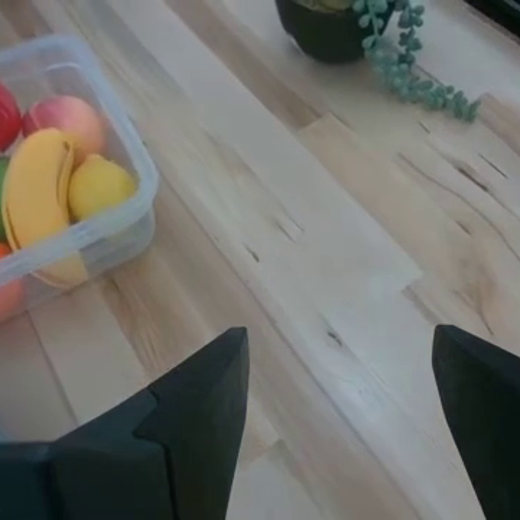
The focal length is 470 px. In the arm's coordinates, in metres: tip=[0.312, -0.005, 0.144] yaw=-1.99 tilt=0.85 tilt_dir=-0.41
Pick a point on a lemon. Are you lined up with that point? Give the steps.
Lemon: at (101, 187)
Going straight down, the gripper lands at: (320, 439)
Error right in the picture: about -0.132 m
Error up in the picture: about 0.142 m
Picture right, in the arm's axes = (cos(yaw), sin(yaw)) = (cos(-1.99), sin(-1.99)) = (-0.407, -0.913)
Picture up, in the arm's axes = (-sin(yaw), cos(yaw)) = (0.913, -0.407)
Move = error right * picture right + error up * picture up = -0.132 * (-0.407, -0.913) + 0.142 * (0.913, -0.407) = (0.183, 0.063) m
Target = tip + move = (0.312, -0.005) + (0.183, 0.063) = (0.495, 0.058) m
Distance to move = sqrt(0.183^2 + 0.063^2) = 0.194 m
Lined up (within 0.02 m)? 0.194 >= 0.02, so no
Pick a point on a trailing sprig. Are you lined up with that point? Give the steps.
Trailing sprig: at (416, 88)
Going straight down, the gripper lands at: (320, 439)
Error right in the picture: about 0.081 m
Error up in the picture: about 0.262 m
Picture right, in the arm's axes = (cos(yaw), sin(yaw)) = (cos(-1.99), sin(-1.99)) = (-0.407, -0.913)
Picture up, in the arm's axes = (-sin(yaw), cos(yaw)) = (0.913, -0.407)
Move = error right * picture right + error up * picture up = 0.081 * (-0.407, -0.913) + 0.262 * (0.913, -0.407) = (0.206, -0.181) m
Target = tip + move = (0.312, -0.005) + (0.206, -0.181) = (0.518, -0.186) m
Distance to move = sqrt(0.206^2 + (-0.181)^2) = 0.274 m
Lined up (within 0.02 m)? 0.274 >= 0.02, so no
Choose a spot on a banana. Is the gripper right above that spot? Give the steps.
Banana: at (33, 195)
Going straight down, the gripper lands at: (320, 439)
Error right in the picture: about -0.161 m
Error up in the picture: about 0.124 m
Picture right, in the arm's axes = (cos(yaw), sin(yaw)) = (cos(-1.99), sin(-1.99)) = (-0.407, -0.913)
Picture up, in the arm's axes = (-sin(yaw), cos(yaw)) = (0.913, -0.407)
Move = error right * picture right + error up * picture up = -0.161 * (-0.407, -0.913) + 0.124 * (0.913, -0.407) = (0.179, 0.097) m
Target = tip + move = (0.312, -0.005) + (0.179, 0.097) = (0.491, 0.092) m
Distance to move = sqrt(0.179^2 + 0.097^2) = 0.204 m
Lined up (within 0.02 m)? 0.204 >= 0.02, so no
